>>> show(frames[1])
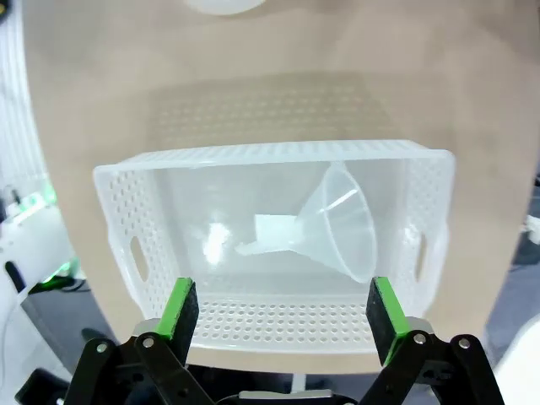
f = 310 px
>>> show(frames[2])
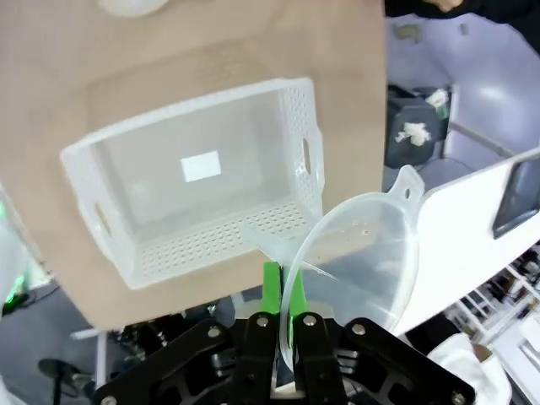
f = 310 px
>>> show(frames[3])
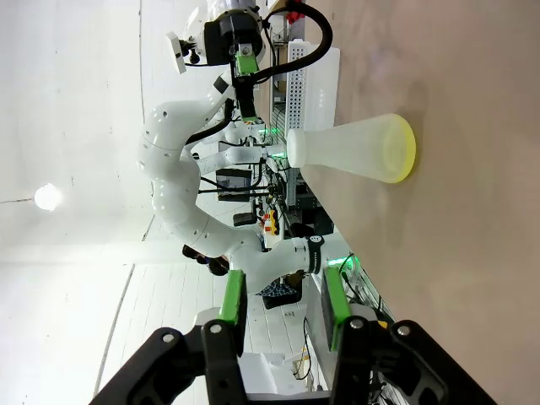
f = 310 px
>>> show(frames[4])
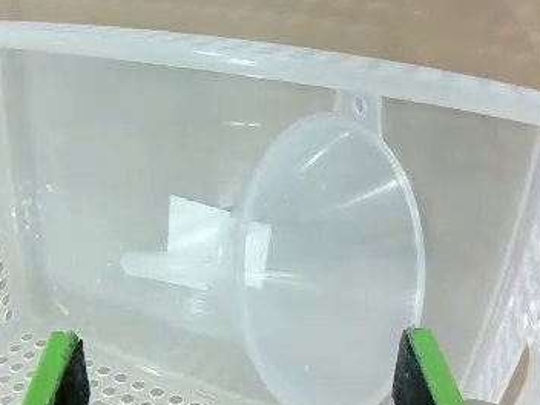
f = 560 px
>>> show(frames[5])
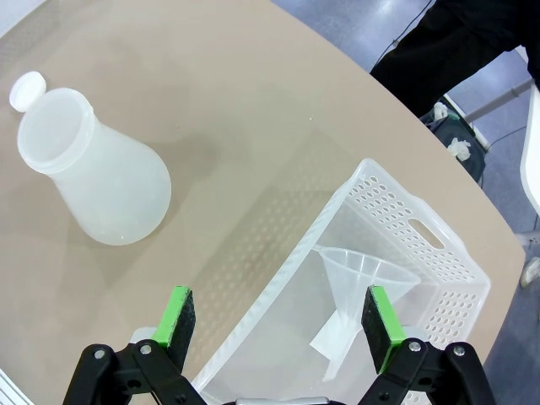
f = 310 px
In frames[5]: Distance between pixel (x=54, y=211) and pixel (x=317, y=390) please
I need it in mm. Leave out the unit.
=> 345
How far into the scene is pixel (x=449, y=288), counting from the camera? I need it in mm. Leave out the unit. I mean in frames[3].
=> 329
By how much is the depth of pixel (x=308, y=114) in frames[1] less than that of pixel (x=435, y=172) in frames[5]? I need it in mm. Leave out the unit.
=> 108
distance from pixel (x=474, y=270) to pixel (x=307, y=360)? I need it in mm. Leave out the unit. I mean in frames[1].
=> 267
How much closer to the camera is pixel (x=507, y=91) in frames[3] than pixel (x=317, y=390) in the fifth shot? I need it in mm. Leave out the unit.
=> 76
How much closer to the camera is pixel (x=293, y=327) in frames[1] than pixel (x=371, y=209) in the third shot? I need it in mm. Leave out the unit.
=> 224
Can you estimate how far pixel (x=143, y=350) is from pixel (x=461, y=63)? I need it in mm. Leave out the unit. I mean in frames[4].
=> 226
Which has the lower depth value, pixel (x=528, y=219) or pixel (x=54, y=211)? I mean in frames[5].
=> pixel (x=54, y=211)
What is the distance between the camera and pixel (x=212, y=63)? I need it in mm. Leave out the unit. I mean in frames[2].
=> 343
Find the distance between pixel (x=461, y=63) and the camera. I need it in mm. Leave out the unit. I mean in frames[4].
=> 190
